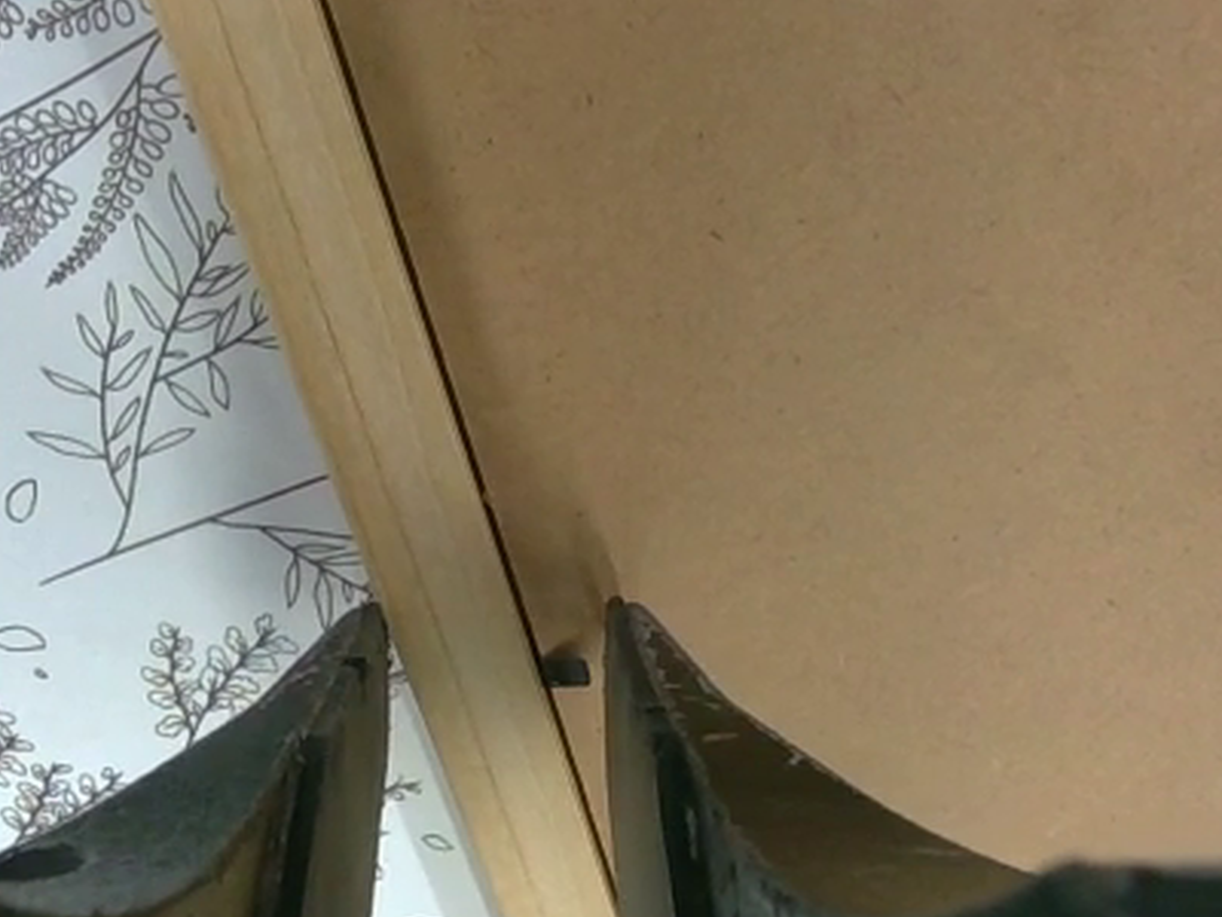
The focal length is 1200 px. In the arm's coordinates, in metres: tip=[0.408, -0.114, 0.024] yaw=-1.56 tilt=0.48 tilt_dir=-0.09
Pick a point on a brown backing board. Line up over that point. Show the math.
Brown backing board: pixel (924, 157)
Spot straight below the gripper: (494, 641)
Error right in the image ≈ 0.049 m
Error up in the image ≈ 0.058 m
Image right, in the arm's axes = (cos(yaw), sin(yaw)) = (cos(-1.56), sin(-1.56)) = (0.011, -1.000)
Image up, in the arm's axes = (-sin(yaw), cos(yaw)) = (1.000, 0.011)
Move = error right * image right + error up * image up = 0.049 * (0.011, -1.000) + 0.058 * (1.000, 0.011) = (0.059, -0.048) m
Goal = tip + move = (0.408, -0.114) + (0.059, -0.048) = (0.467, -0.162) m
Distance to move = sqrt(0.059^2 + (-0.048)^2) = 0.076 m
Already lined up (within 0.02 m)? 0.076 >= 0.02, so no
